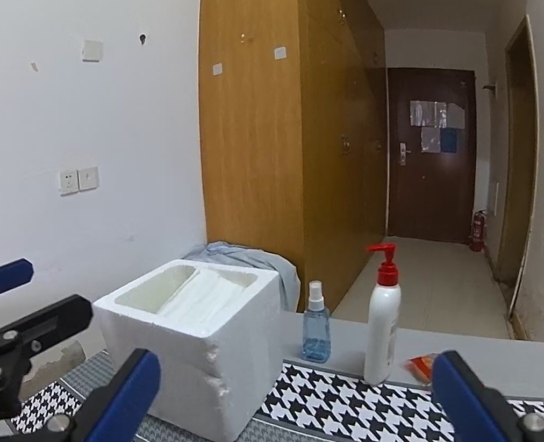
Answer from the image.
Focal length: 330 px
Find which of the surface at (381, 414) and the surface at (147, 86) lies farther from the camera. the surface at (147, 86)
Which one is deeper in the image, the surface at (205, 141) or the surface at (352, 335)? the surface at (205, 141)
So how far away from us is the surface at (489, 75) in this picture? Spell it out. two hundred seventy-six centimetres
